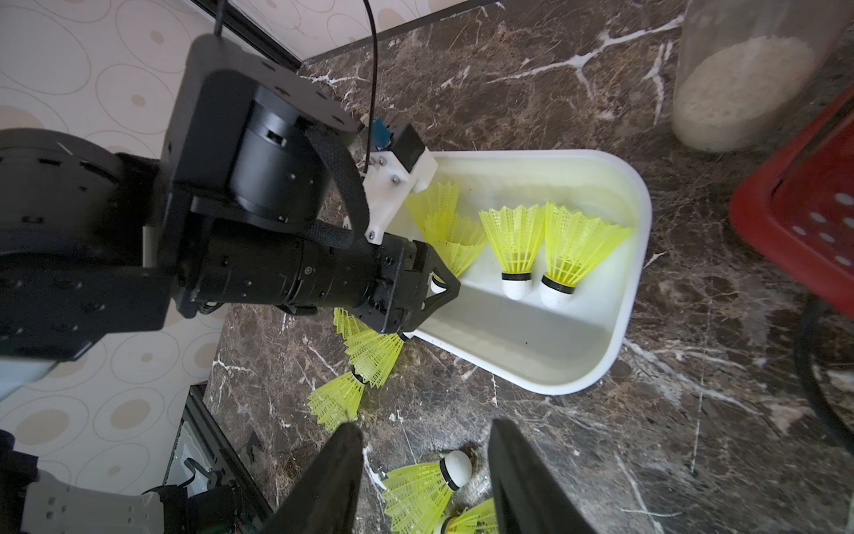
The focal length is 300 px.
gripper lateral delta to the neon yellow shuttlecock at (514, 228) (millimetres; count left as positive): -74
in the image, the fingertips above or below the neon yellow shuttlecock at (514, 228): below
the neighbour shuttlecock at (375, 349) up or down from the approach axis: down
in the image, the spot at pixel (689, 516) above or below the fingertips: below
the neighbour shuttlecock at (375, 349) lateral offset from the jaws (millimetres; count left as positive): +57
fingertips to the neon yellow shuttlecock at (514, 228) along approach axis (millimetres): 180
